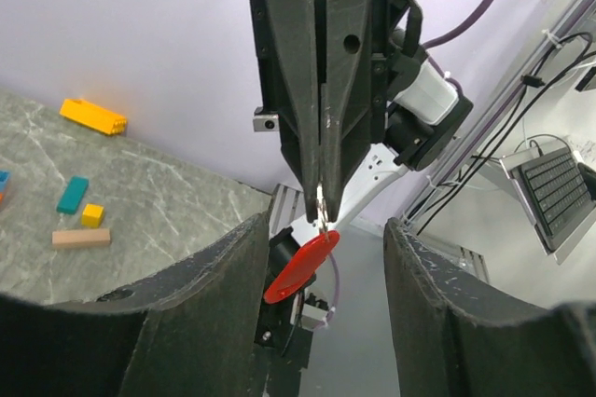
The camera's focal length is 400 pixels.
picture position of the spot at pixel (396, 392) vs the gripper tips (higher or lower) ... lower
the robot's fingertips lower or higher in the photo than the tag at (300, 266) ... higher
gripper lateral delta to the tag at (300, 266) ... left 1 centimetre
